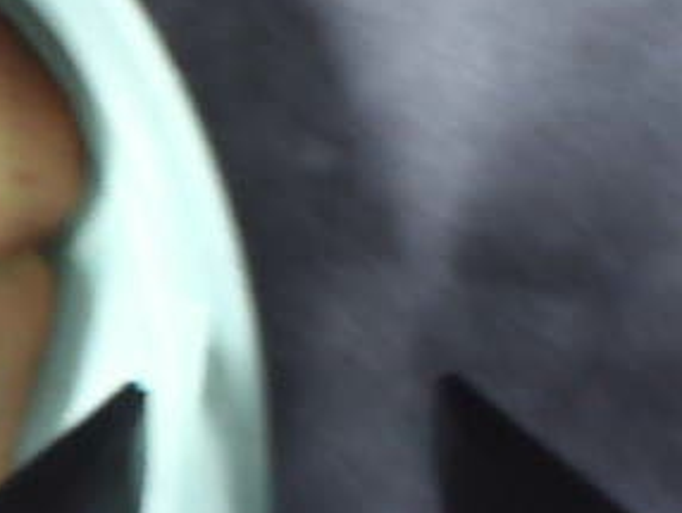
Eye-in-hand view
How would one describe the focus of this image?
The image is noticeably blurry, with soft edges and little fine detail.

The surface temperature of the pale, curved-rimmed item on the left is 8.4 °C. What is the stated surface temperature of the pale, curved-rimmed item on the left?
8.4 °C

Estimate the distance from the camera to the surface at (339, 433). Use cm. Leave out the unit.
14

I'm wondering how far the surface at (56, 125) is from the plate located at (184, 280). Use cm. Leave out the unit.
3

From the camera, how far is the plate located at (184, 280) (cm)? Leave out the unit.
13

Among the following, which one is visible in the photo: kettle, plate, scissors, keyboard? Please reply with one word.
Plate

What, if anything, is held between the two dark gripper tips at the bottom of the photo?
The gripper is not holding anything between its tips.

